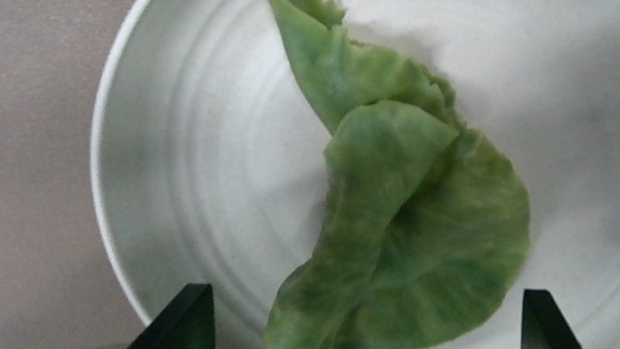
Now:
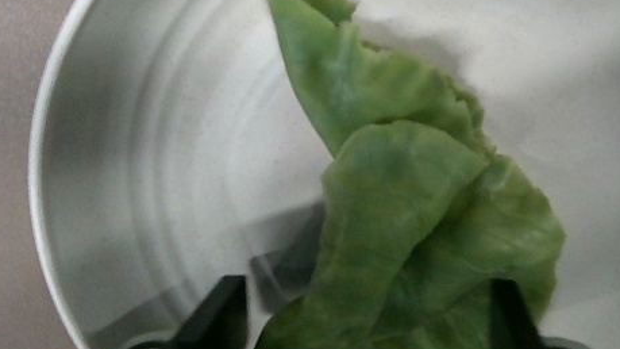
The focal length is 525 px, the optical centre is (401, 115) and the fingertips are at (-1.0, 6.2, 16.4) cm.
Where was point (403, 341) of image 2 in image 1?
[400, 292]
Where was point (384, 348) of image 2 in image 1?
[383, 298]
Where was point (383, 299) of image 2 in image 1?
[379, 249]
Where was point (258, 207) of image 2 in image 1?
[273, 184]
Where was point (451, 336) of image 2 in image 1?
[441, 287]
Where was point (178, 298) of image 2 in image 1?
[210, 266]
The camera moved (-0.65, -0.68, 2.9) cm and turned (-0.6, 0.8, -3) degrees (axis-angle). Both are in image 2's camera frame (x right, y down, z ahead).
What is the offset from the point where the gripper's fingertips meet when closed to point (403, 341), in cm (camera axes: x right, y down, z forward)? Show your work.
Same point in image 1: (400, 292)
Lens distortion: small
With the camera's turn undone = (400, 292) rotated by (0.6, -0.8, 3) degrees = (384, 285)
Parallax in y = 285 - 341 = -56 px
Pixels from centre = 285 - 115 = 170 px
Depth = (focal length * move down - pixels from centre * move ahead) / parallax = (525 * (-0.68) - 170 * 2.9) / (-56) = (-357 - 493) / (-56) = -850 / (-56) = 15.2 cm
Right of the camera = (x - centre x) * depth / focal length = (403 - 401) * 15.2 / 525 = 0.1 cm
Down from the camera = (y - centre y) * depth / focal length = (341 - 115) * 15.2 / 525 = 6.5 cm
From the fingertips = (right, down, depth) - fingertips = (0.1, 6.5, 15.2) - (-1.0, 6.2, 16.4) = (1.1, 0.3, -1.2) cm
Would the fingertips close on that exact spot? yes
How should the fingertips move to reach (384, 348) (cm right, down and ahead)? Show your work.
Same point in image 1: (383, 298)
Lens distortion: small
With the camera's turn undone = (383, 298) rotated by (0.6, -0.8, 3) degrees = (366, 291)
Parallax in y = 291 - 348 = -57 px
Pixels from centre = 291 - 115 = 176 px
Depth = (focal length * move down - pixels from centre * move ahead) / parallax = (525 * (-0.68) - 176 * 2.9) / (-57) = (-357 - 510.4) / (-57) = -867.4 / (-57) = 15.2 cm
Right of the camera = (x - centre x) * depth / focal length = (384 - 401) * 15.2 / 525 = -0.5 cm
Down from the camera = (y - centre y) * depth / focal length = (348 - 115) * 15.2 / 525 = 6.7 cm
From the fingertips = (right, down, depth) - fingertips = (-0.5, 6.7, 15.2) - (-1.0, 6.2, 16.4) = (0.5, 0.5, -1.2) cm
Would the fingertips close on that exact spot? yes
